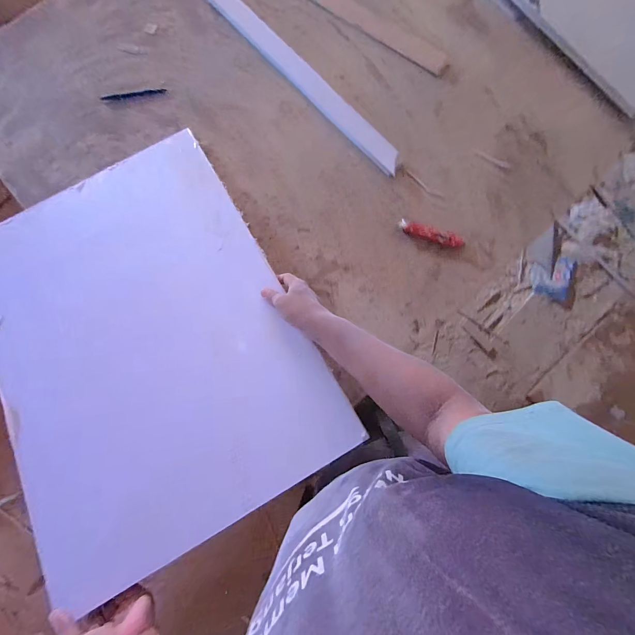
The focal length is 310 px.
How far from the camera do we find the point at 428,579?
0.178 m

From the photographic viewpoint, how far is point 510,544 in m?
0.165

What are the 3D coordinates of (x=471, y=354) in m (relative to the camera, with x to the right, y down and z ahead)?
(0.706, 0.170, 1.412)

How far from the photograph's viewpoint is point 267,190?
70.6 cm

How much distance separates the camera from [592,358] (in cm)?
138.0

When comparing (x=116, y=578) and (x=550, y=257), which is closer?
(x=116, y=578)

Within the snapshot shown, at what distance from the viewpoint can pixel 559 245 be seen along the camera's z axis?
4.904ft

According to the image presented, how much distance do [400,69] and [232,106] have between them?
1.376 ft

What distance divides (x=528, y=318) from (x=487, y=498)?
152.0 centimetres

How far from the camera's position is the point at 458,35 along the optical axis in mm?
794

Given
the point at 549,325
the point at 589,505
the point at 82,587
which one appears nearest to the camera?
the point at 589,505

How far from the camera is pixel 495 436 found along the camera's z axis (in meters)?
0.267

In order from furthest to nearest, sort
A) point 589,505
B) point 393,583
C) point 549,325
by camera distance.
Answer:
point 549,325 → point 393,583 → point 589,505

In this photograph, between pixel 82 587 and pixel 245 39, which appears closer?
pixel 82 587

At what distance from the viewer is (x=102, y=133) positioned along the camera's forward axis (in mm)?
735

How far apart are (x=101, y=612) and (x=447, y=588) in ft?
1.902

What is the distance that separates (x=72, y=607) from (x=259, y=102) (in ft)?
3.338

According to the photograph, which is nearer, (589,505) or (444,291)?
(589,505)

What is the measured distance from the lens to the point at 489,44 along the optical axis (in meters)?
0.775

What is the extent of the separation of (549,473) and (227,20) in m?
1.104

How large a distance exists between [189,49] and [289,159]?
0.405m

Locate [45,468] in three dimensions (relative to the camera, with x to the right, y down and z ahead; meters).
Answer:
(-0.466, 0.259, 0.527)

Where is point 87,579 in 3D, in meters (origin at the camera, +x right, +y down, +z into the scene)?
(-0.358, 0.407, 0.478)
